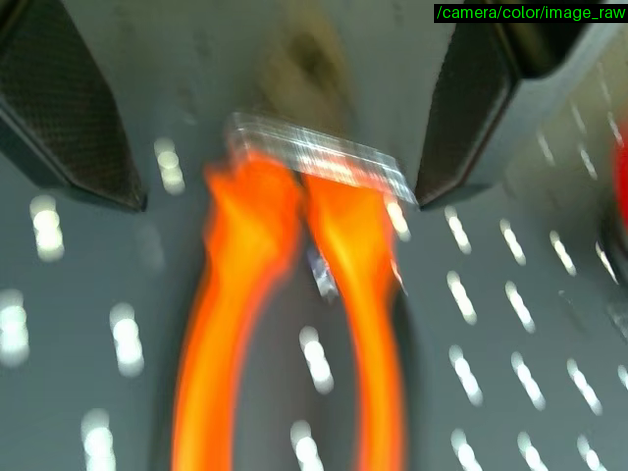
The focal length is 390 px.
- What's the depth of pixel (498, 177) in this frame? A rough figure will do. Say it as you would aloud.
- seven centimetres
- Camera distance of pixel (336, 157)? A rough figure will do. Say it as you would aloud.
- eleven centimetres
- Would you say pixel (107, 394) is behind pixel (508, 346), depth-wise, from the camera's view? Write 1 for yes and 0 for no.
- 0
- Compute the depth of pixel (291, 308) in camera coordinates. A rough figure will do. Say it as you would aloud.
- ten centimetres
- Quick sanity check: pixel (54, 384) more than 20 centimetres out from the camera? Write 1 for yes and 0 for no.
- 0
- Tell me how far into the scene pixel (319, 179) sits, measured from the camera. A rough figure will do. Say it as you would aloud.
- nine centimetres
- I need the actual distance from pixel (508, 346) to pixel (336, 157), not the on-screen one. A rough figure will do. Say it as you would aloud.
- eight centimetres
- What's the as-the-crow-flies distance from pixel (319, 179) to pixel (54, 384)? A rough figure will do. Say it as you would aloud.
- eight centimetres
